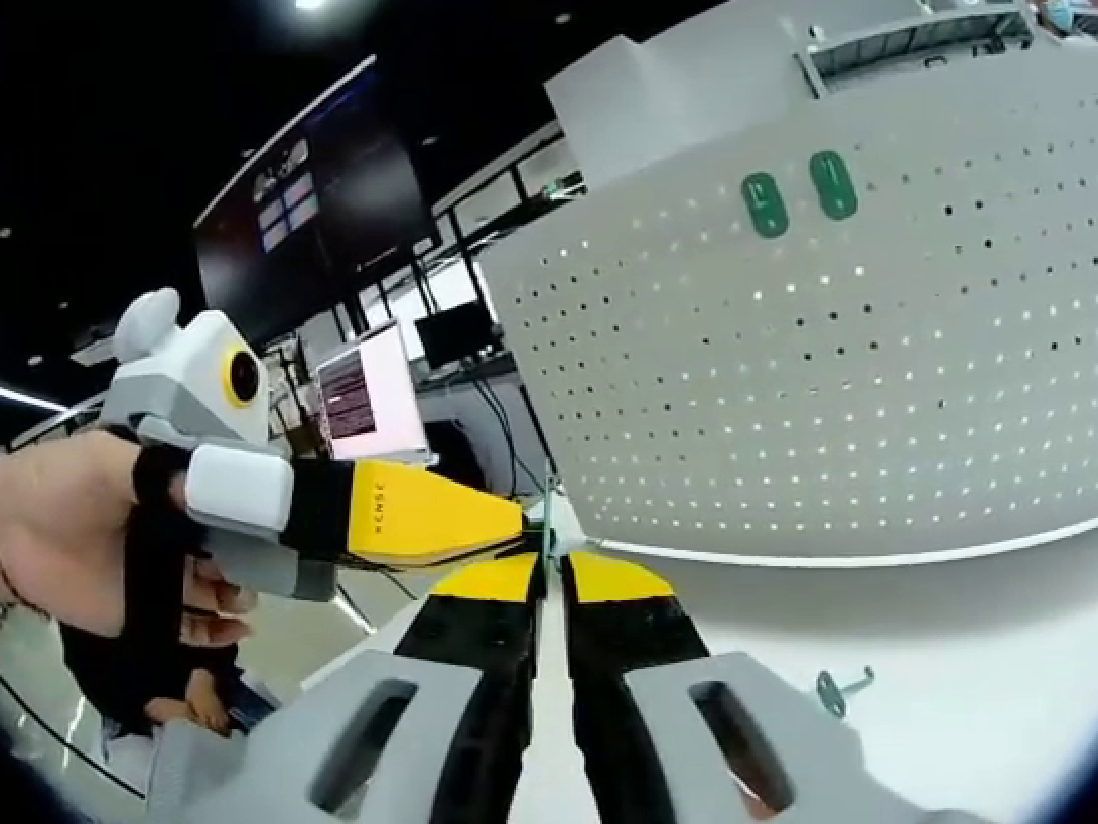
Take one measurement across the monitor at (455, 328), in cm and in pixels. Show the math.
Real size ≈ 35.9 cm
Edge pixels: (449, 308), (465, 356)
Size in pixels = √((465 - 449)² + (356 - 308)²) = 51 px
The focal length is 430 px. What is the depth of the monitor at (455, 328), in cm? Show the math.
Depth = focal length · real size / size in pixels = 430 · 35.9 / 51 = 302.7 cm
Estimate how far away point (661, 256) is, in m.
0.32
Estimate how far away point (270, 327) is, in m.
0.67
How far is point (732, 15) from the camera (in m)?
1.89
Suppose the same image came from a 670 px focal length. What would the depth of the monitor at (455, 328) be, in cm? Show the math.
Depth = focal length · real size / size in pixels = 670 · 35.9 / 51 = 471.6 cm
